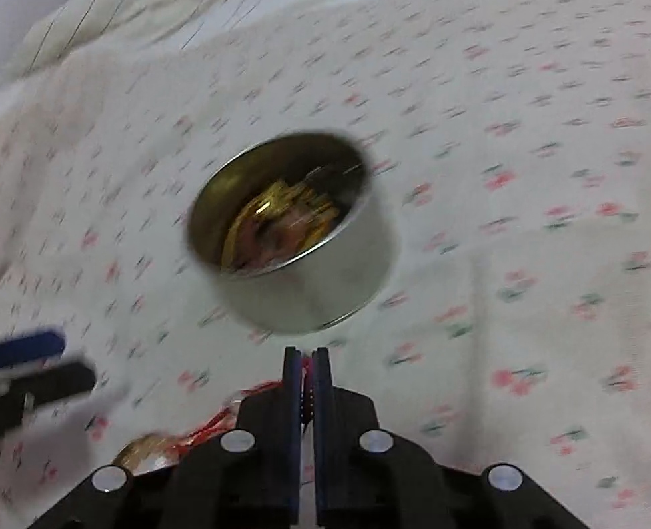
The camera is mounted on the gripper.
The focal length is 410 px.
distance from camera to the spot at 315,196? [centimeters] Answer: 23 centimeters from the camera.
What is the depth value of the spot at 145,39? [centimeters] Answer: Its depth is about 64 centimeters.
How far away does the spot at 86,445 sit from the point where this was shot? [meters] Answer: Roughly 0.18 meters from the viewpoint.
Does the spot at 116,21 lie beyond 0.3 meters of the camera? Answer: yes
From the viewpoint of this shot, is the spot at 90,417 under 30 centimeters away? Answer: yes
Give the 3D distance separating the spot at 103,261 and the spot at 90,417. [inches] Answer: About 5 inches apart.
